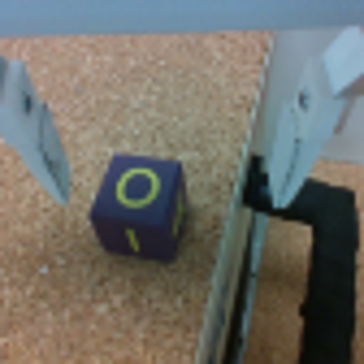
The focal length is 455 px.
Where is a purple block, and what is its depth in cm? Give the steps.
Position in the image: (136, 209)
Edge pixels: (131, 251), (145, 157)
Apparent size = sqrt((145 - 131)^2 + (251 - 157)^2) = 95 px
Real size ≈ 4.4 cm
Depth = focal length * real size / apparent size = 455 * 4.4 / 95 = 21.1 cm
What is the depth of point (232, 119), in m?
0.269
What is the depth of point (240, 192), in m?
0.275
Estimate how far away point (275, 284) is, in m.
0.445
